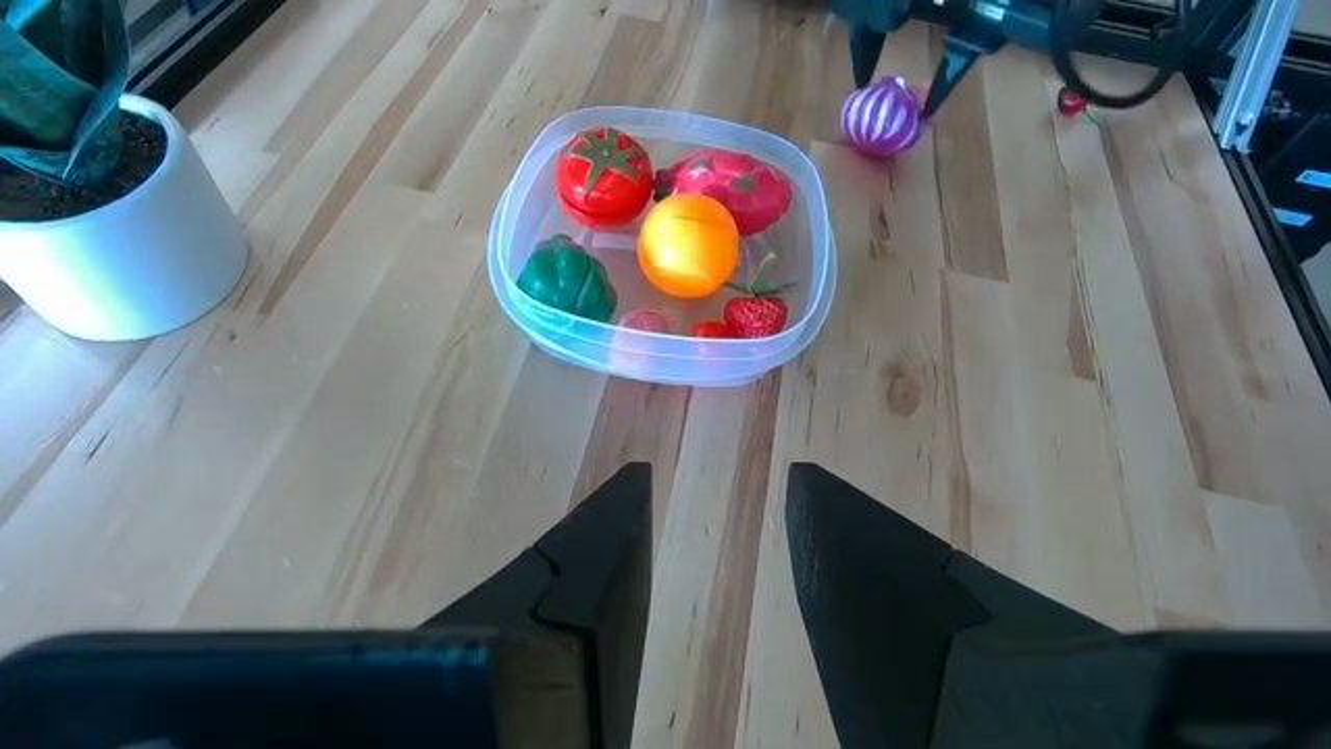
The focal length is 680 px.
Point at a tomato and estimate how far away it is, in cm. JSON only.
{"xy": [604, 169], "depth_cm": 35.2}
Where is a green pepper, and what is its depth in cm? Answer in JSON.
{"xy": [566, 281], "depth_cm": 31.5}
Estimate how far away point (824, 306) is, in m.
0.33
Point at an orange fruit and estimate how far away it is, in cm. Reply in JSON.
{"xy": [691, 231], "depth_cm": 32.9}
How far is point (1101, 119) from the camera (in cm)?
51.4
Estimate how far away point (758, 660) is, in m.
0.27
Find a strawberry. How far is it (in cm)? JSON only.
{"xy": [755, 313], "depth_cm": 32.5}
